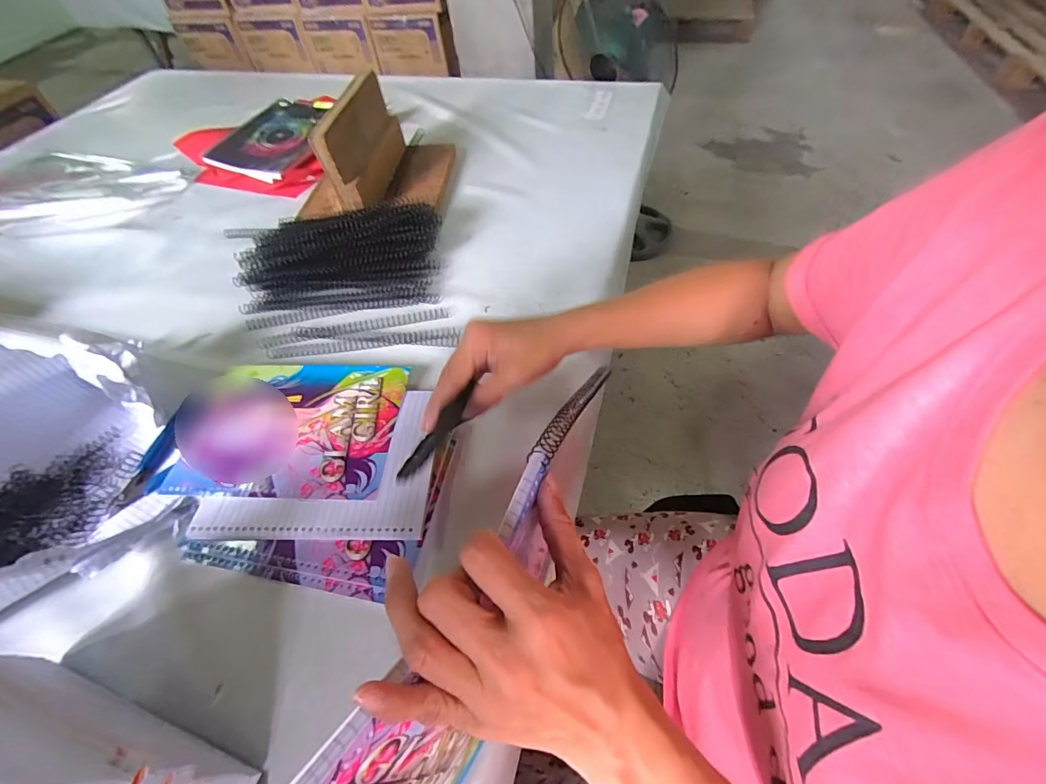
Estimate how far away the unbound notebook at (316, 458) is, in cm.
41.6
